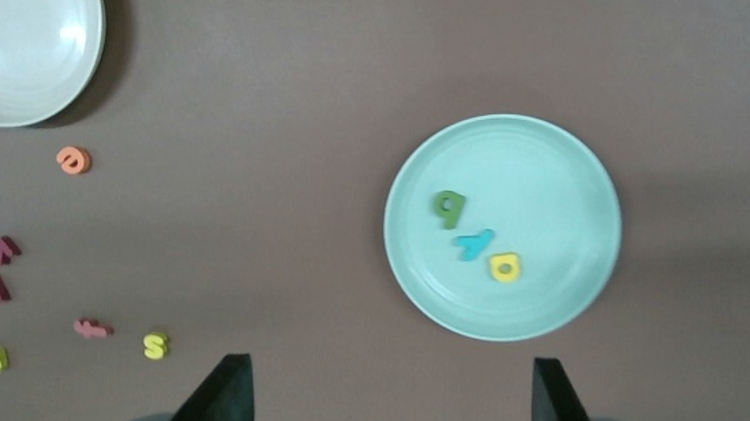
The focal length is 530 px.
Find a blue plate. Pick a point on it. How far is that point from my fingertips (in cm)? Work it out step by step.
Where the fingertips would meet: pixel (396, 374), depth ≈ 16.4 cm
Blue plate: pixel (535, 187), depth ≈ 46.1 cm
Forward = object depth - fingertip depth = 46.1 - 16.4 = 29.7 cm
Right of the fingertips ≈ 10.1 cm
Down from the fingertips ≈ -5.5 cm
Total distance = sqrt(forward^2 + right^2 + down^2) = sqrt(29.7^2 + 10.1^2 + (-5.5)^2) = 31.8 cm
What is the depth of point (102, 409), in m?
0.538
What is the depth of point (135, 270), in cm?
50.9
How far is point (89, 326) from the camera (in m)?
0.516
